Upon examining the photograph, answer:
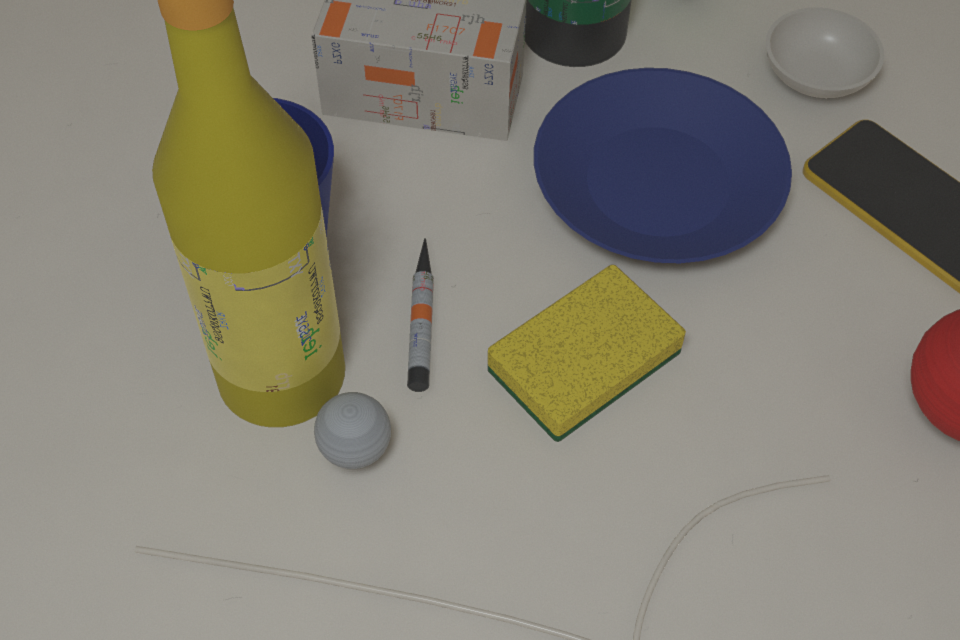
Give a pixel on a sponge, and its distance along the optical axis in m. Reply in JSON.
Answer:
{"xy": [585, 351], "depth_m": 0.740}

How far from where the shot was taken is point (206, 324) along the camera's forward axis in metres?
0.67

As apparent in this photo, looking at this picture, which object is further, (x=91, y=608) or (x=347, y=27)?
(x=347, y=27)

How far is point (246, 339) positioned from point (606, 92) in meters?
0.33

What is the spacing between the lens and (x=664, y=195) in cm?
83.2

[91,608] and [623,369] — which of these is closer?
[91,608]

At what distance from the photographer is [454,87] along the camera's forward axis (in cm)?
82.9

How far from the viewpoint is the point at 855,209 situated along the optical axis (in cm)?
82.3

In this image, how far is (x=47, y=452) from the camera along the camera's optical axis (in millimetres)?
728

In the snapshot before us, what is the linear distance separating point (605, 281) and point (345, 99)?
0.740ft

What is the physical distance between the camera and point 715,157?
0.85 metres

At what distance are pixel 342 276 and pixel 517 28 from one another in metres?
0.19

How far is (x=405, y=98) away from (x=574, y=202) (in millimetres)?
134

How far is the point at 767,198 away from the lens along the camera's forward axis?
32.01 inches

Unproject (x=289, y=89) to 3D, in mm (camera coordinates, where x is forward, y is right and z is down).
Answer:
(888, -132, -160)

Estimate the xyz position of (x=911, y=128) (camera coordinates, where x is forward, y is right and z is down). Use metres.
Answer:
(0.872, 0.294, -0.130)

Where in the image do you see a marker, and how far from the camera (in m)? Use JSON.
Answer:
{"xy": [421, 324], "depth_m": 0.763}

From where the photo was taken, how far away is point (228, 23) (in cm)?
52.4
